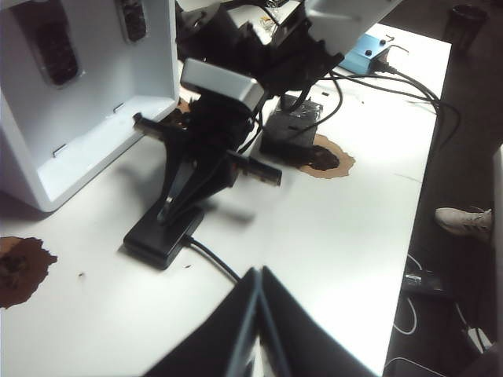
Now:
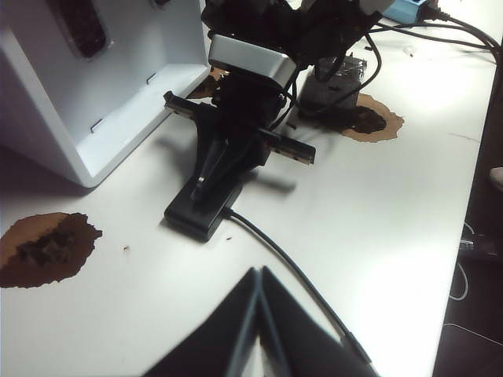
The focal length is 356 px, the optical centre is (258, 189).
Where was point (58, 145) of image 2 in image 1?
[19, 168]
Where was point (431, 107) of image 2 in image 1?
[379, 149]
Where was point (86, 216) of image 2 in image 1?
[41, 241]
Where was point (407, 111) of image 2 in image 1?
[358, 152]
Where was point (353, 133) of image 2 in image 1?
[310, 170]
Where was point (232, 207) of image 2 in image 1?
[192, 235]
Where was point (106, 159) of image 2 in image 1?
[67, 183]
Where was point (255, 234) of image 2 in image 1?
[214, 262]
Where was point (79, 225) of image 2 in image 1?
[33, 250]
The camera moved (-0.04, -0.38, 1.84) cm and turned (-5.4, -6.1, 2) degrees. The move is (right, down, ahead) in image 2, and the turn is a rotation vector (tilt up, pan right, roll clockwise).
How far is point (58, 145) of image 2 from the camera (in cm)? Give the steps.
In image 1: (19, 168)
Lens distortion: small
Without the rotation = (19, 168) rotated by (5.4, 6.1, -2) degrees = (68, 144)
Parallax in x = 68 - 58 = 10 px
Pixels from centre = 68 - 258 = -190 px
Depth = (focal length * move right - pixels from centre * move ahead) / parallax = (356 * (-0.04) - (-190) * 1.84) / 10 = (-14.24 - (-349.6)) / 10 = 335.36 / 10 = 33.5 cm
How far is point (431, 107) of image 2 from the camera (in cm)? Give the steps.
In image 1: (379, 149)
Lens distortion: small
Without the rotation = (379, 149) rotated by (5.4, 6.1, -2) degrees = (423, 107)
Parallax in x = 423 - 431 = -8 px, too small to triangulate
Depth ~ 46.4 cm
